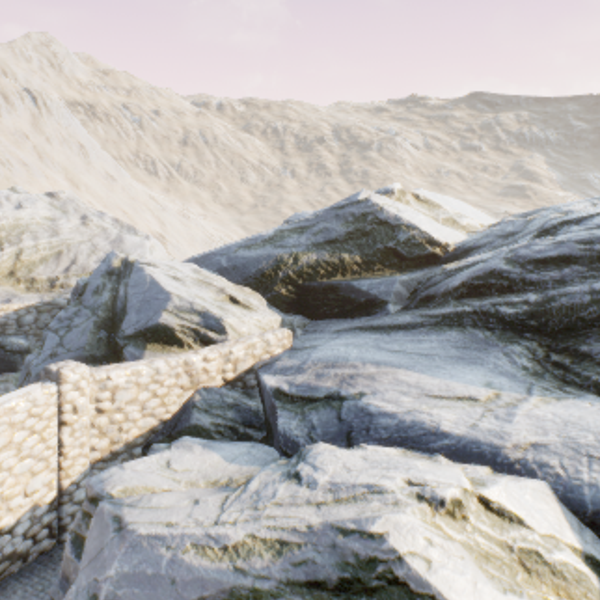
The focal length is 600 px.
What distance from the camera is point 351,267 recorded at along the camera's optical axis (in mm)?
19351

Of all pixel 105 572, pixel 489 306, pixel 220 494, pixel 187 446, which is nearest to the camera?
pixel 105 572

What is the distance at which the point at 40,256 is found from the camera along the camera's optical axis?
1008 inches

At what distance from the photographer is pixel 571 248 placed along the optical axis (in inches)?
558

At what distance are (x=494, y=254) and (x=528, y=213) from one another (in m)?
8.33

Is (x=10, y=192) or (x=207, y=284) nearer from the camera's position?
(x=207, y=284)

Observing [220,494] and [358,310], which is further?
[358,310]

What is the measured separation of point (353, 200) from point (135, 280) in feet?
25.1

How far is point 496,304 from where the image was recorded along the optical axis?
14.2 metres

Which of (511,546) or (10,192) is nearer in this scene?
(511,546)

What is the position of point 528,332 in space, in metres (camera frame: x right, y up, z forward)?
(4.93, -0.59, 13.63)

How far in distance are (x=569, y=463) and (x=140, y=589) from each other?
5494mm

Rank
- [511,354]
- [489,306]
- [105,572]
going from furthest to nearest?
[489,306] → [511,354] → [105,572]

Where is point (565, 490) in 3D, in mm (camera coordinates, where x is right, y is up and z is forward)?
(3248, -2252, 8142)

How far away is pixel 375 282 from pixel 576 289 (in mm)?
5710

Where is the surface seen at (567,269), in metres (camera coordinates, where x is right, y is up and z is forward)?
(6.04, 0.81, 14.02)

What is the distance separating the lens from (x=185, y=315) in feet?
50.5

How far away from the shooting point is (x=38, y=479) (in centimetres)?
1140

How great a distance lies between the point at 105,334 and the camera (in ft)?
52.3

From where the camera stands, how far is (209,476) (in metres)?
10.2

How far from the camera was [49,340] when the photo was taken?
629 inches

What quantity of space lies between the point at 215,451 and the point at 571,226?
1054cm

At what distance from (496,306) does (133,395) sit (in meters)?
8.32
